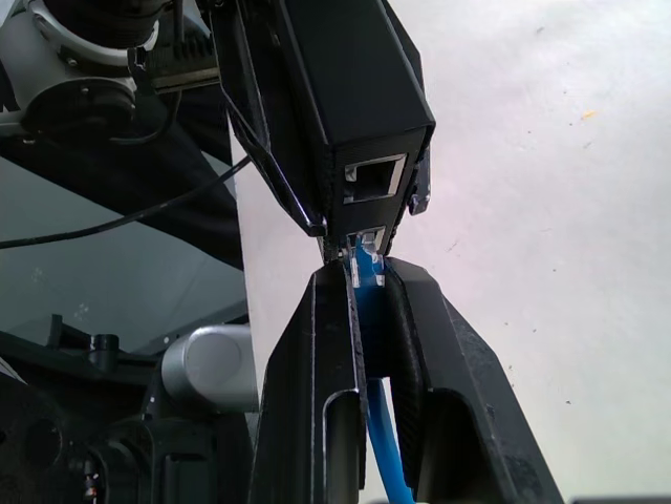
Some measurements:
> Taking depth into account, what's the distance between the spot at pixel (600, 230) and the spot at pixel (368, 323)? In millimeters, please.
172 mm
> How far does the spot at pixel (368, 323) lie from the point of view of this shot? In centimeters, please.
8.1 cm
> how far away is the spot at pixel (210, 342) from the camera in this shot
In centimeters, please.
40.3 cm
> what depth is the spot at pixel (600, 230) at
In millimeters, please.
198 mm
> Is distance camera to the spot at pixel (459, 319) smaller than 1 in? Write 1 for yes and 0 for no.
0
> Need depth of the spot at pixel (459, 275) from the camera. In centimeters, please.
22.0 cm
